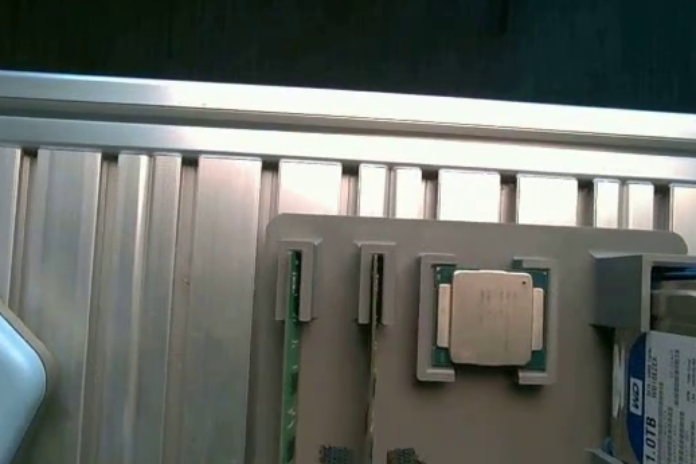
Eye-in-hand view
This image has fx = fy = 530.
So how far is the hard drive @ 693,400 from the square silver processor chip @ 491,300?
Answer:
About 3.4 inches.
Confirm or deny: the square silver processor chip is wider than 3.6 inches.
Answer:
No.
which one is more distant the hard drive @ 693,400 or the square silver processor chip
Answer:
The square silver processor chip.
